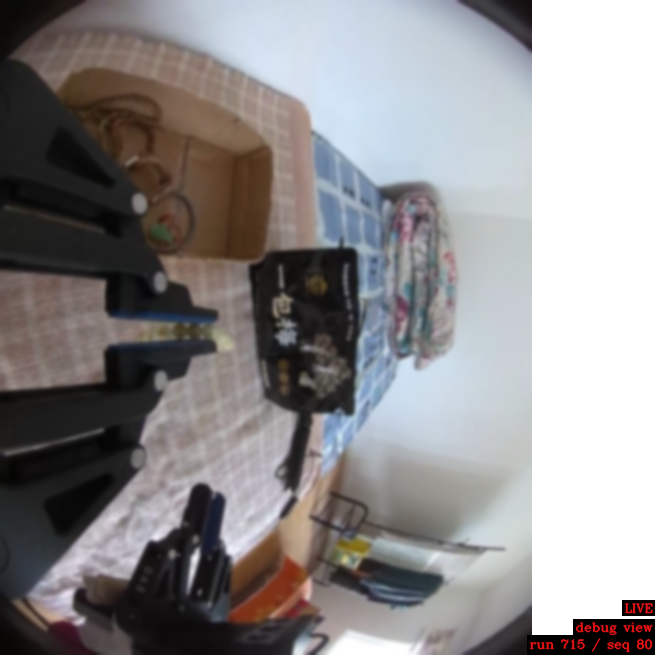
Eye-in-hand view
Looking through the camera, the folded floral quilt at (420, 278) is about 88.5 cm away.
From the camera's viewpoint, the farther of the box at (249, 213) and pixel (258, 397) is pixel (258, 397).
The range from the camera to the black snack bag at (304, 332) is 33.8 cm.
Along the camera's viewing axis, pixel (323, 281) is 30.5 cm out.
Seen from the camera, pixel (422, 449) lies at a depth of 142.5 cm.
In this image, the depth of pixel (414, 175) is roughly 68.8 cm.
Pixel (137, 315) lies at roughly 7.2 cm from the camera.
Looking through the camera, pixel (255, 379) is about 38.3 cm away.
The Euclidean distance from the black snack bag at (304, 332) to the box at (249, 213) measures 17.1 cm.
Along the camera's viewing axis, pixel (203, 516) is 14.2 cm out.
